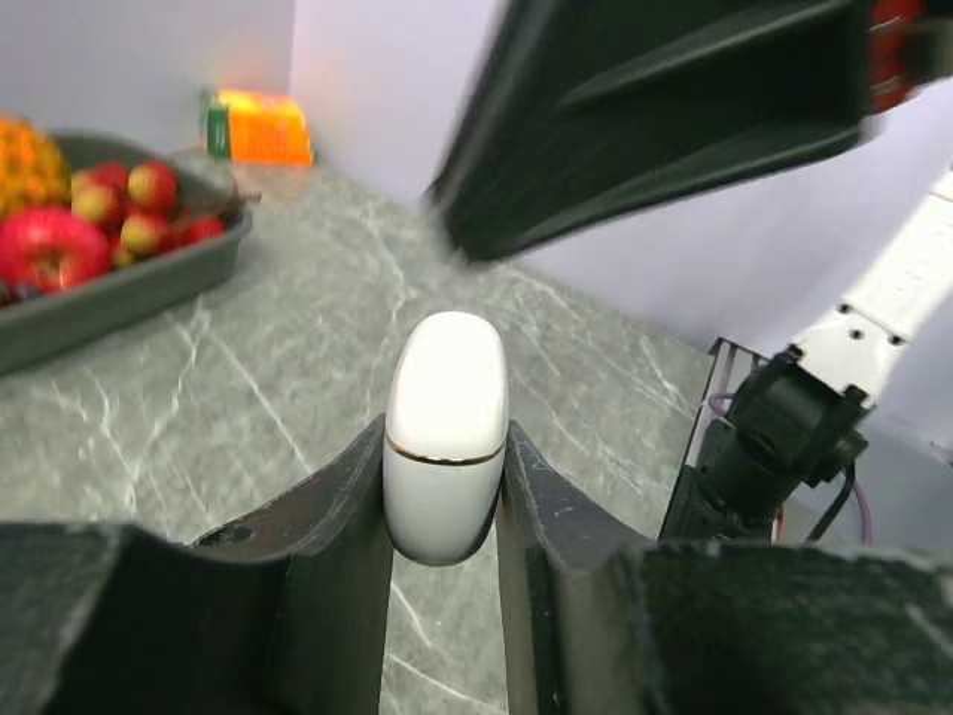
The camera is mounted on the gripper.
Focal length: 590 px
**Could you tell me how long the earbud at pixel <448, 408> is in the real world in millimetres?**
52

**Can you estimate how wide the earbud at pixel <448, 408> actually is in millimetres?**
21

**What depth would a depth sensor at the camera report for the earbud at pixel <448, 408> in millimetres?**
106

